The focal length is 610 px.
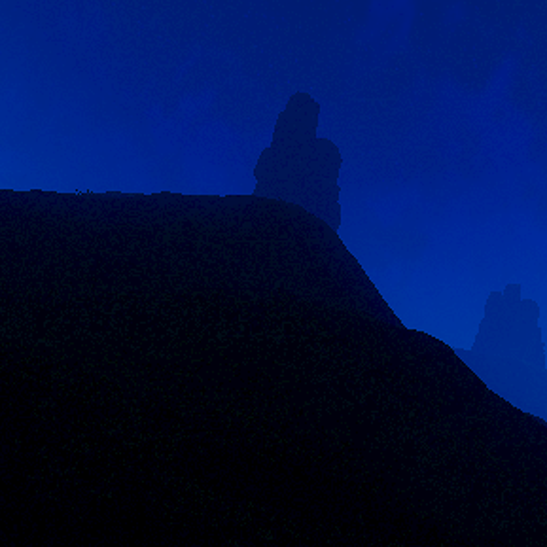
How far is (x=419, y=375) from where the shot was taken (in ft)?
88.6

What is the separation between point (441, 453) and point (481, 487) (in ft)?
6.20

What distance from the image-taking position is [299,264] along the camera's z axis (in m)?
40.8

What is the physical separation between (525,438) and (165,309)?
55.7 feet

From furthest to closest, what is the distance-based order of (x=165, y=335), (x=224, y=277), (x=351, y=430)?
(x=224, y=277) → (x=165, y=335) → (x=351, y=430)

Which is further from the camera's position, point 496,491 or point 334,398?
point 496,491

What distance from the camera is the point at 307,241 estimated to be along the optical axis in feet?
146

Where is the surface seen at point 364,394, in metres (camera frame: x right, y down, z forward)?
(3.52, 4.70, 23.85)

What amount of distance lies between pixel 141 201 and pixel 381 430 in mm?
29027

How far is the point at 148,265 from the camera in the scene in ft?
104

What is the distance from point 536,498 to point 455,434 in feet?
12.4

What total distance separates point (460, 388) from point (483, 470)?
4024mm

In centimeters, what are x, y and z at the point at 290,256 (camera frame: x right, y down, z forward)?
(113, -118, 4119)

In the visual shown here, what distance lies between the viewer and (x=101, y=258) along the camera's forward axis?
31.2m

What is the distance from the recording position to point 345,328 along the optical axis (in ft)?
89.1

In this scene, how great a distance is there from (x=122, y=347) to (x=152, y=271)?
9.38 m

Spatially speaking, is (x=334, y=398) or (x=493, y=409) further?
(x=493, y=409)

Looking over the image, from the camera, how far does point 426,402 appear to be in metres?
26.3

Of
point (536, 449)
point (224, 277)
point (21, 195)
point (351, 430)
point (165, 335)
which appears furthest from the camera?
point (21, 195)

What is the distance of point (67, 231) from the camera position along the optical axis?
34.9m

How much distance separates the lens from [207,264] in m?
36.3

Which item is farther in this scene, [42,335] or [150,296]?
[150,296]

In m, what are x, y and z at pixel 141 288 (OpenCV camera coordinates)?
(-6.27, 0.70, 28.48)
